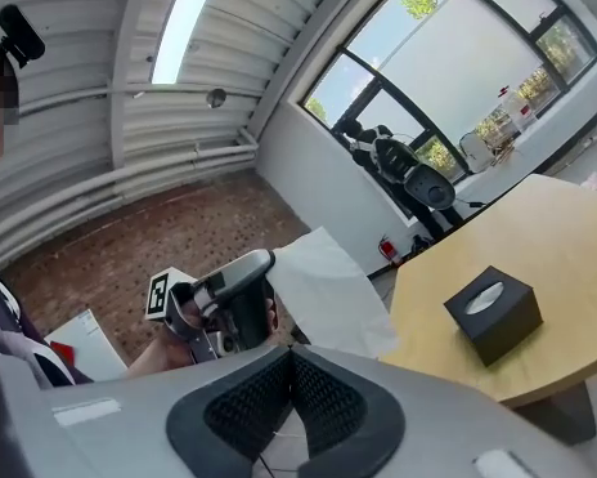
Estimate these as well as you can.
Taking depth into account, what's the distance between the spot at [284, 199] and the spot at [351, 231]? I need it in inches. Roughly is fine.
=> About 44 inches
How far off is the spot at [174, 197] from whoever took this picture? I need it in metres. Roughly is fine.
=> About 1.89 metres
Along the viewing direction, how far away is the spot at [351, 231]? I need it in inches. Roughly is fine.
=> About 103 inches
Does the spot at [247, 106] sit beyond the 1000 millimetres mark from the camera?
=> Yes
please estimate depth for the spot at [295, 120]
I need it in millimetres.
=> About 2345 millimetres
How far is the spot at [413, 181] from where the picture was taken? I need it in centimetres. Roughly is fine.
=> About 157 centimetres
